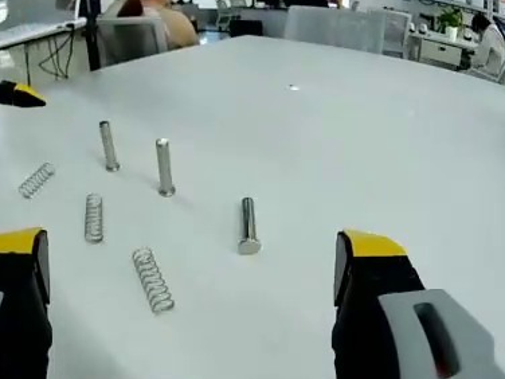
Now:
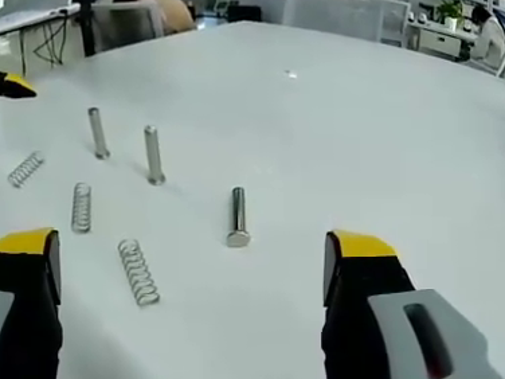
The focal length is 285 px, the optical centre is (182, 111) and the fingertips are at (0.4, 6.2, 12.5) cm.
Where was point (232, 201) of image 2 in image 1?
[241, 210]
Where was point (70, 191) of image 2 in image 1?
[82, 202]
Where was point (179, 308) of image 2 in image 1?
[191, 314]
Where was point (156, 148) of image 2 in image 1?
[167, 160]
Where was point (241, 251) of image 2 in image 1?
[251, 259]
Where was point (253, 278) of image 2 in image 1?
[264, 284]
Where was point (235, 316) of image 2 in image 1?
[248, 321]
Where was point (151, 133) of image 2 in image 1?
[162, 146]
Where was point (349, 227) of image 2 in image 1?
[359, 228]
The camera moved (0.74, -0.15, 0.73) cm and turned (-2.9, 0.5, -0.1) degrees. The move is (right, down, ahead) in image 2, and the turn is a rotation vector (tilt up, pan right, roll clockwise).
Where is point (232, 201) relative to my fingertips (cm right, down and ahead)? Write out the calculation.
Same point in image 1: (241, 210)
Lens distortion: small
Corrected for the turn = (241, 210) rotated by (2.9, -0.5, 0.1) degrees = (237, 194)
Parallax in y = 194 − 201 = -7 px, too small to triangulate
Depth by eye ≈ 23.7 cm
Right of the camera ≈ 4.3 cm
Down from the camera ≈ 7.8 cm
From the fingertips = (right, down, depth) − fingertips = (4.3, 7.8, 23.7) − (0.4, 6.2, 12.5) = (3.9, 1.6, 11.2) cm
Would the fingertips close on that exact spot? no
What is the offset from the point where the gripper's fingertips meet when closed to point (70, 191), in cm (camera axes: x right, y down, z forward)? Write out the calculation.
Same point in image 1: (82, 202)
Lens distortion: too large to triangulate
Depth by eye ≈ 25.8 cm
Right of the camera ≈ -11.1 cm
Down from the camera ≈ 7.9 cm
From the fingertips = (right, down, depth) − fingertips = (-11.1, 7.9, 25.8) − (0.4, 6.2, 12.5) = (-11.5, 1.7, 13.3) cm
Would the fingertips close on that exact spot? no
